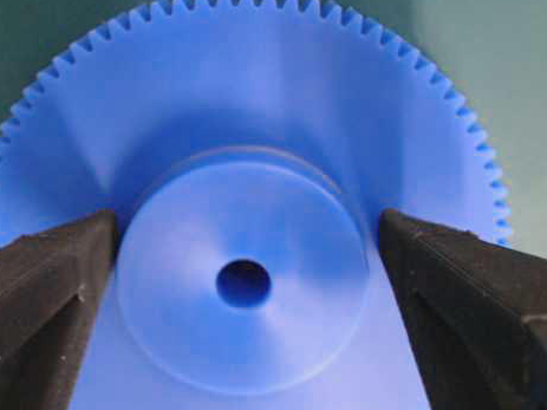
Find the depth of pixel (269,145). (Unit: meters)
0.169 m
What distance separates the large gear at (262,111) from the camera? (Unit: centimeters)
16.6 cm
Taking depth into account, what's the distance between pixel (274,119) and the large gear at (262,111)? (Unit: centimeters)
0.3 cm
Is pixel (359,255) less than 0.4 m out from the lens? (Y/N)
Y
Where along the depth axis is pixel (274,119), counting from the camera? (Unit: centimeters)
16.7 cm
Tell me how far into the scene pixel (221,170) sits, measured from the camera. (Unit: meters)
0.161 m
